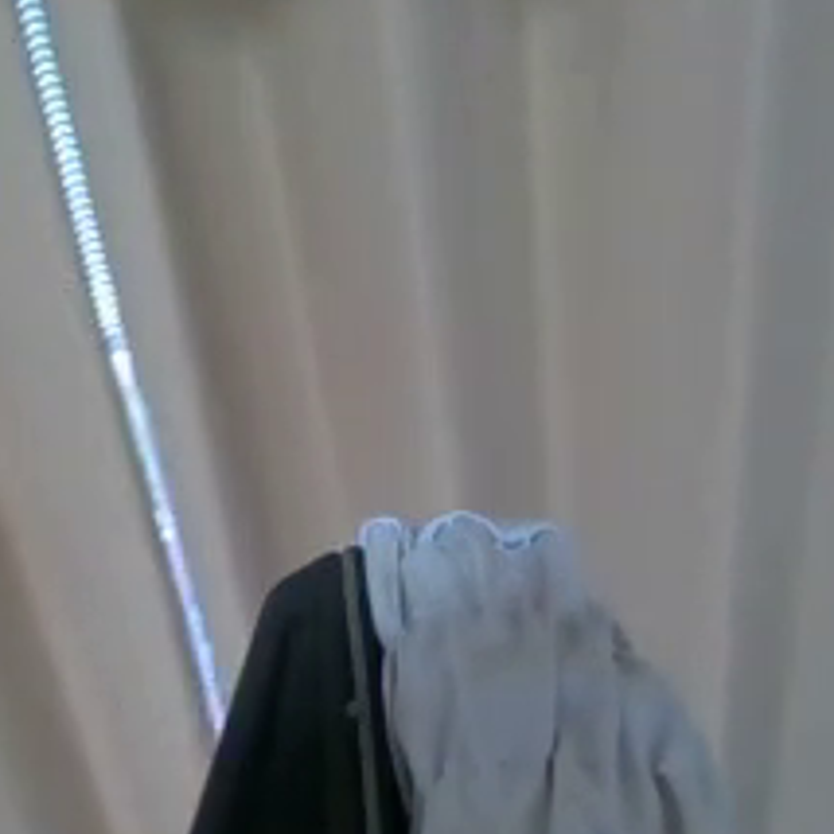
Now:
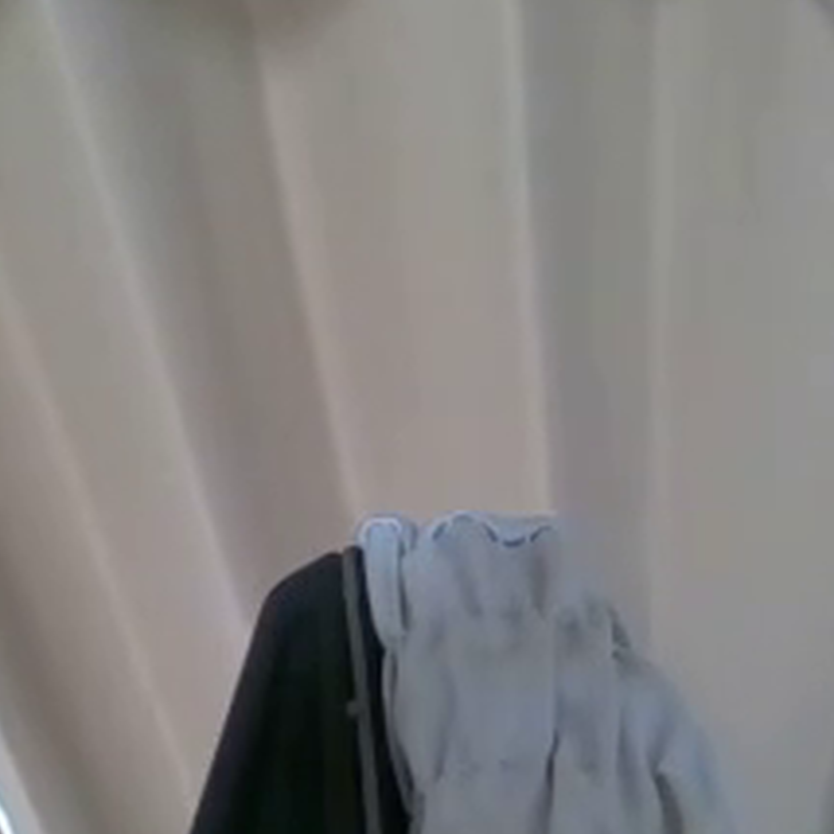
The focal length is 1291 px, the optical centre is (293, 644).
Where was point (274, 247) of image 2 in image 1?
[519, 164]
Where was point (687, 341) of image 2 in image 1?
out of view
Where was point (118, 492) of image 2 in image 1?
[357, 381]
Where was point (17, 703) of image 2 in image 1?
[245, 570]
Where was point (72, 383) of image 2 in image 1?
[329, 277]
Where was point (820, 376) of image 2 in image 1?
out of view
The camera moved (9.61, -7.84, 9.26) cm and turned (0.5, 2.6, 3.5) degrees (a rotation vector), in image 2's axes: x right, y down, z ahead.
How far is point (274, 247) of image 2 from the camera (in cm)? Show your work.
Match in image 1: (519, 164)
Lens distortion: small
With the camera's turn undone = (519, 164) rotated by (-0.5, -2.6, -3.5) degrees = (429, 169)
Parallax in x = 429 - 274 = 155 px
Pixels from centre = 429 - 293 = 136 px
Depth = (focal length * move right - pixels from centre * move ahead) / parallax = (1291 * 9.61 - 136 * 9.26) / 155 = (12406.51 - 1259.36) / 155 = 11147.15 / 155 = 71.9 cm
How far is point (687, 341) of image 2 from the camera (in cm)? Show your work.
Match in image 1: out of view, so can't triangulate
Estimated depth ≈ 78.7 cm
